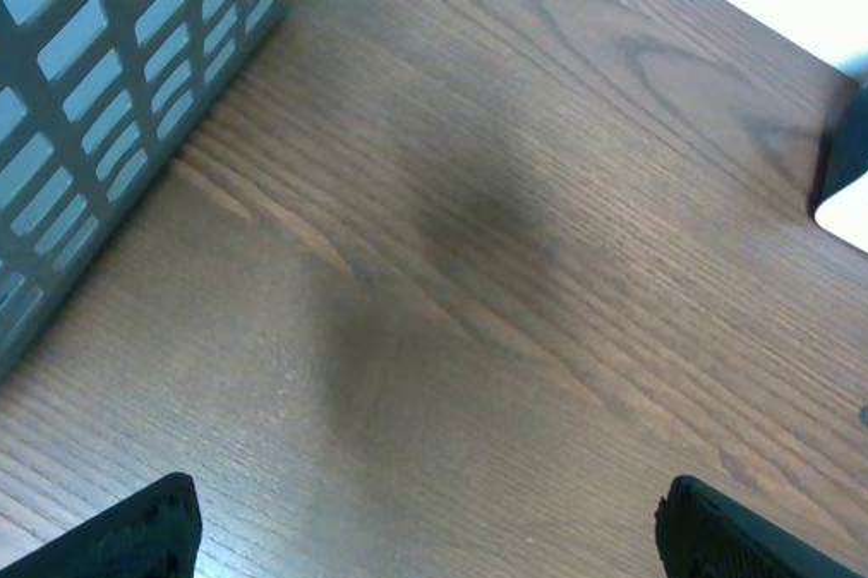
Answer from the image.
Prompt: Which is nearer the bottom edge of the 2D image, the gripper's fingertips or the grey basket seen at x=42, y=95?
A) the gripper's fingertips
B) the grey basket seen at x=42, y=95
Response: A)

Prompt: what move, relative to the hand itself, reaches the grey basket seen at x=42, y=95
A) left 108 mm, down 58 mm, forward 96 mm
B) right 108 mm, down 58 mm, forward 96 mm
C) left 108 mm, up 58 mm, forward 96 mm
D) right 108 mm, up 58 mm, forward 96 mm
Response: C)

